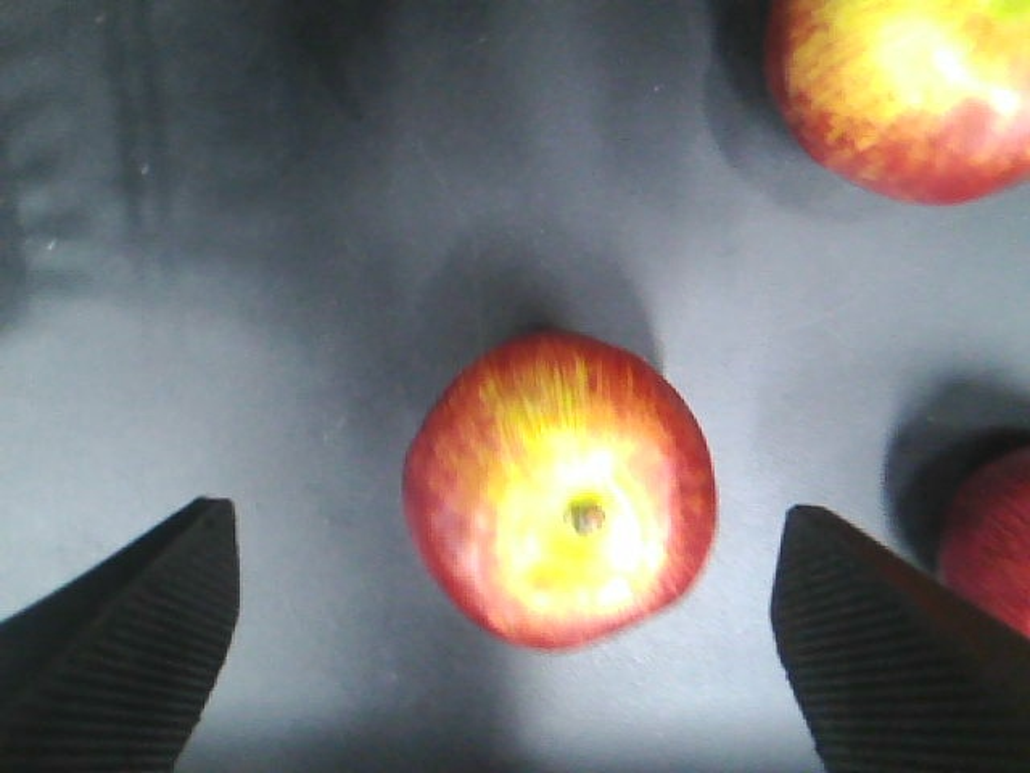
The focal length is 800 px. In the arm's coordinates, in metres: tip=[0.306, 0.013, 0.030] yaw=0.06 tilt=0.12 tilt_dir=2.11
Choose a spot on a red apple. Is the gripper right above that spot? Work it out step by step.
Red apple: at (985, 546)
Going straight down, the gripper lands at: (528, 429)
Offset right in the image: about 0.120 m
Offset up in the image: about -0.037 m
Image right, in the arm's axes = (cos(yaw), sin(yaw)) = (cos(0.06), sin(0.06)) = (0.998, 0.060)
Image up, in the arm's axes = (-sin(yaw), cos(yaw)) = (-0.060, 0.998)
Move = offset right * image right + offset up * image up = 0.120 * (0.998, 0.060) + (-0.037) * (-0.060, 0.998) = (0.122, -0.030) m
Target = tip + move = (0.306, 0.013) + (0.122, -0.030) = (0.428, -0.017) m
Distance to move = sqrt(0.122^2 + (-0.030)^2) = 0.126 m
Lined up (within 0.02 m)? 0.126 >= 0.02, so no
